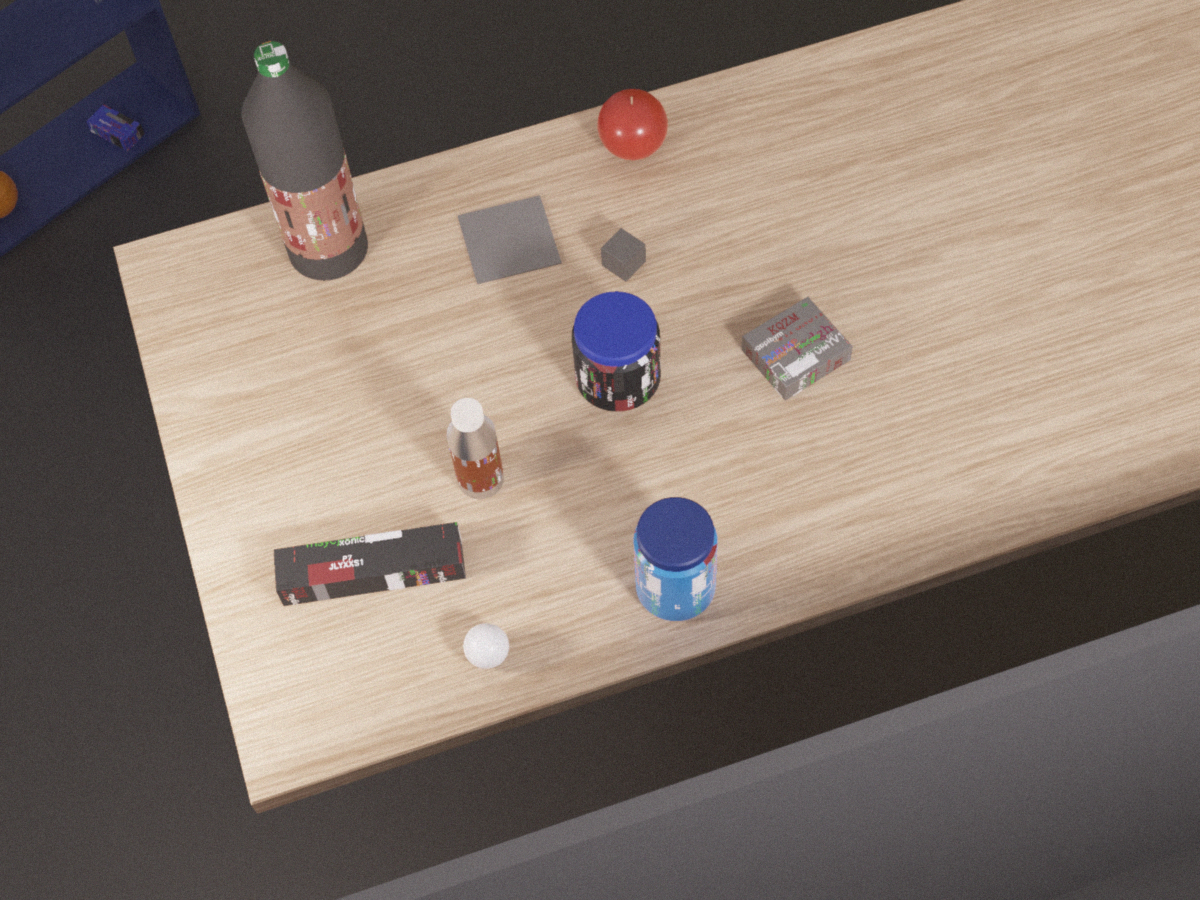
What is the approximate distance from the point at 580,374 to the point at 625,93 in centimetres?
35.0

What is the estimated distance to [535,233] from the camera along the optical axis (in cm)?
191.1

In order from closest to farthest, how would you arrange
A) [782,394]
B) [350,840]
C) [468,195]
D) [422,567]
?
[422,567] → [782,394] → [468,195] → [350,840]

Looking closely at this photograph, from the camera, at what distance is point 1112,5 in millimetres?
2040

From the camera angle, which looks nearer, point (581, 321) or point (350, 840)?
point (581, 321)

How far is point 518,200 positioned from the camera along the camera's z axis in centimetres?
193.4

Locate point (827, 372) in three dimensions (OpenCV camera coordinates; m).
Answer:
(0.235, -0.080, 1.808)

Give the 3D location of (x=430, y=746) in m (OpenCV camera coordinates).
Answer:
(-0.159, 0.277, 1.640)

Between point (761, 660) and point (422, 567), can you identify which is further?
point (761, 660)

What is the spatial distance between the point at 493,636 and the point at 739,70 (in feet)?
2.499

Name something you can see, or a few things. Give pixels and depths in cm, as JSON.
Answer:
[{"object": "tile", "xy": [509, 239], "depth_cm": 190.9}, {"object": "cube", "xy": [623, 254], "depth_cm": 185.5}]

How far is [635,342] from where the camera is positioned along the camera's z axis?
5.648 feet

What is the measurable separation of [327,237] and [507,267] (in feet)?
0.643

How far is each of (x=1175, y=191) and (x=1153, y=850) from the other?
2.782 ft

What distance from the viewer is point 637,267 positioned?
6.169 ft

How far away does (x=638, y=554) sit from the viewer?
5.267 feet

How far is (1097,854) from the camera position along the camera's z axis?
2117mm

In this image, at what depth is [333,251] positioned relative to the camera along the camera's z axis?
185.4 centimetres
